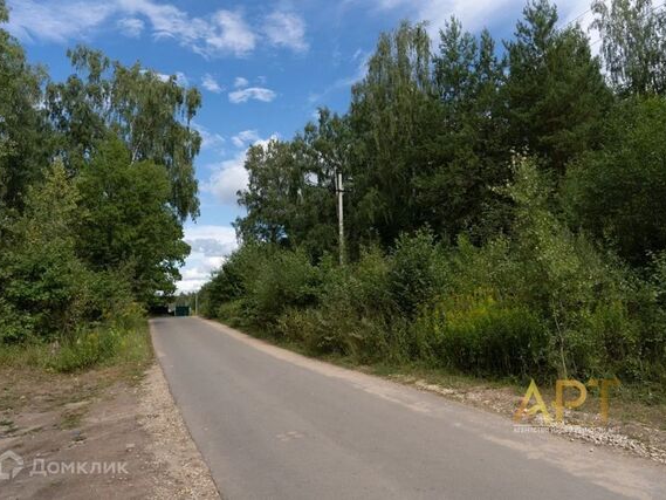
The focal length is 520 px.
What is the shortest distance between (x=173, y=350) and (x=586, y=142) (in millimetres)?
20479

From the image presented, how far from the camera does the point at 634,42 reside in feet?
102

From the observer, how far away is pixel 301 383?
1040cm

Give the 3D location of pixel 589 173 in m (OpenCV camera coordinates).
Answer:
(6.87, -2.04, 13.71)

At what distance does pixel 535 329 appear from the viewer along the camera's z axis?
8.82m

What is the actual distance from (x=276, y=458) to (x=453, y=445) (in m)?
1.97

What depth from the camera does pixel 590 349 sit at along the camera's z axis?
8.32 metres

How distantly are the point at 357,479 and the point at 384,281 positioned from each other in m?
8.73

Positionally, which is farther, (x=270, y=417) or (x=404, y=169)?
(x=404, y=169)

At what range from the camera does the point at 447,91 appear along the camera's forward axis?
113 ft

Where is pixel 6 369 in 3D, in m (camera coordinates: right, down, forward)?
(-8.22, 3.01, 13.14)

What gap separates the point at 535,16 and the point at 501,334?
25.5m

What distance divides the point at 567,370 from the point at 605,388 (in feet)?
2.04

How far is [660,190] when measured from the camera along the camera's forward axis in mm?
11754

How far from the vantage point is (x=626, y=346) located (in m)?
8.45

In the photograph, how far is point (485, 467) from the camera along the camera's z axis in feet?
16.5

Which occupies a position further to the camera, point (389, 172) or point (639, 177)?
point (389, 172)

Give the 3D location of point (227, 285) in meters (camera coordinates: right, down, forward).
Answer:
(-7.72, 2.57, 38.01)

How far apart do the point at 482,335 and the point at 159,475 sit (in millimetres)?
6503

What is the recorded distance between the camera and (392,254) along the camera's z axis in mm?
13888

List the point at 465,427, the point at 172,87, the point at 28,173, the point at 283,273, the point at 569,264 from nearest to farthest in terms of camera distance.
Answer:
the point at 465,427 < the point at 569,264 < the point at 283,273 < the point at 28,173 < the point at 172,87

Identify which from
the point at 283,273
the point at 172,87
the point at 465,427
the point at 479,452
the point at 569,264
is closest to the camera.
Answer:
the point at 479,452

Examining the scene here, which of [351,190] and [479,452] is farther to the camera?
[351,190]
